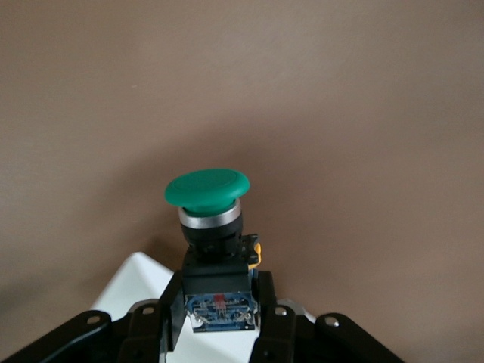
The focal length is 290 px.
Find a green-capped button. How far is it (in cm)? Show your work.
Position in the image: (207, 192)
Endpoints: (165, 192), (245, 192)
Apparent size = 245 − 165 = 80 px
Physical size ≈ 3.7 cm
Distance = focal length × physical size ÷ apparent size = 290 × 3.7 ÷ 80 = 13.4 cm
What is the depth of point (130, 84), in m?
0.329
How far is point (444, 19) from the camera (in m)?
0.308
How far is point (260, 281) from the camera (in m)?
0.143
